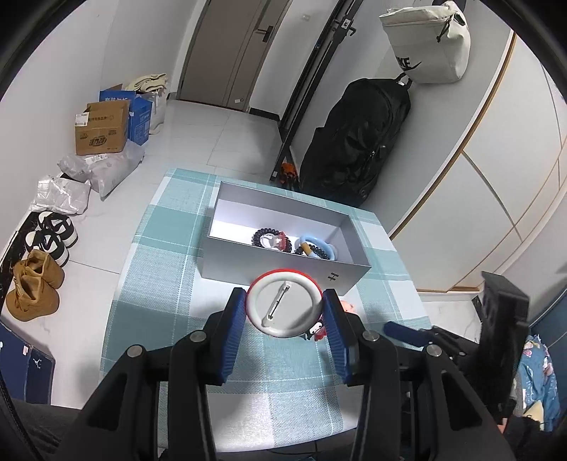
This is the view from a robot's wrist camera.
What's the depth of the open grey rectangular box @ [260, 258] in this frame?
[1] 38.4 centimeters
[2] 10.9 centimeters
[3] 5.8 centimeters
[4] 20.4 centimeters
4

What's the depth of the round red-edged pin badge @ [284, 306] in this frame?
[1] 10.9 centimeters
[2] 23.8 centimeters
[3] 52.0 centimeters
1

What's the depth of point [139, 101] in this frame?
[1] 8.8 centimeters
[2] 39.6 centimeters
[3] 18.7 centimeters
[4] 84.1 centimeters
4

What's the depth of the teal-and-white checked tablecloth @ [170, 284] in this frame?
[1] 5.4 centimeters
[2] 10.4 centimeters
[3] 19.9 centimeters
3

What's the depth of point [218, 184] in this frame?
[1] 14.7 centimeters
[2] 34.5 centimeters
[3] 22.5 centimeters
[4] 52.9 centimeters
2

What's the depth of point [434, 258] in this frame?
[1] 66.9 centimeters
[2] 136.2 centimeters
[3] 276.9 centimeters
1

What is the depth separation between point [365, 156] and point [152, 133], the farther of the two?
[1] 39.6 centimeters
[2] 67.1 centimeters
2

